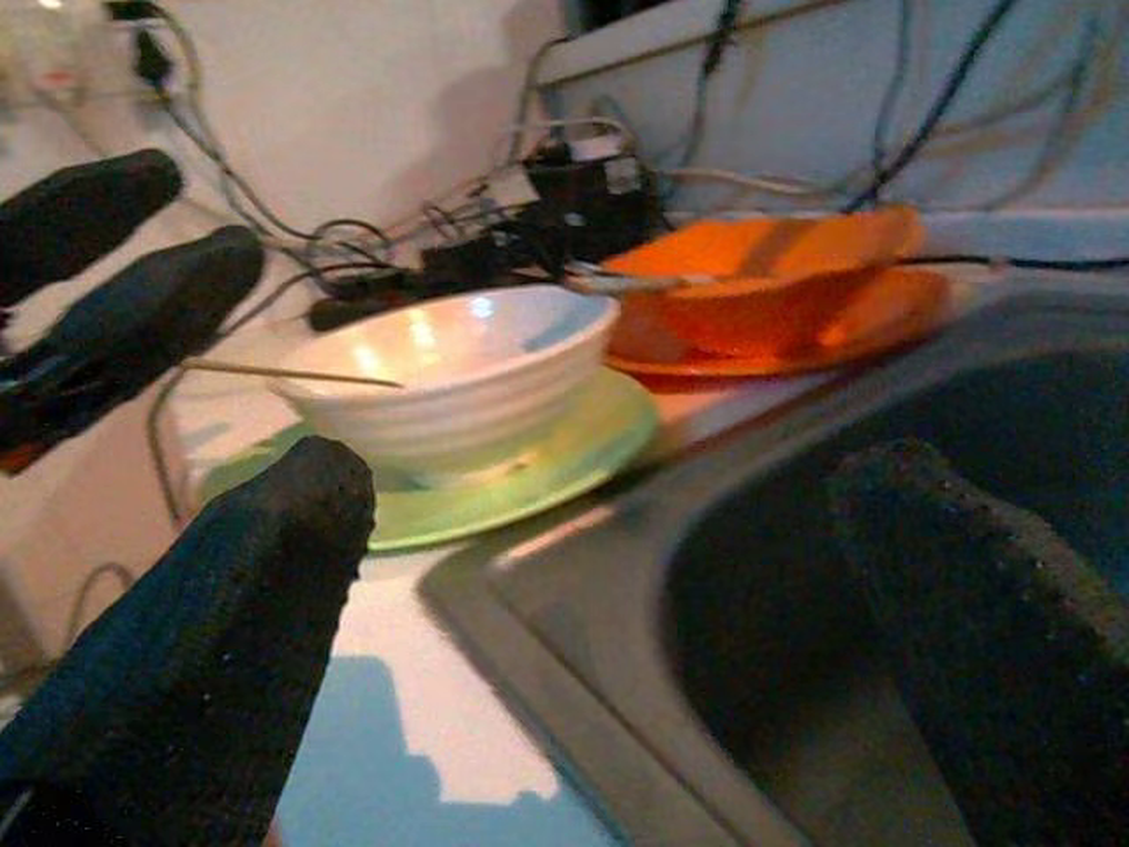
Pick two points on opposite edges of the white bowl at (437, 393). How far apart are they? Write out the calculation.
Actual size ≈ 12.4 cm
Edge pixels: (305, 417), (598, 365)
Size in pixels = √((598 - 305)² + (417 - 365)²) = 298 px
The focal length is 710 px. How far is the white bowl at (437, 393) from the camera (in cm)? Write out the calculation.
Distance = focal length · actual size / size in pixels = 710 · 12.4 / 298 = 29.5 cm
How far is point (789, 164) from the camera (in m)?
0.606
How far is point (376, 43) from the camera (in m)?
0.800
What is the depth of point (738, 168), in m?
0.664
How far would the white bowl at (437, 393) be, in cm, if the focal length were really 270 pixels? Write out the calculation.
Distance = focal length · actual size / size in pixels = 270 · 12.4 / 298 = 11.2 cm
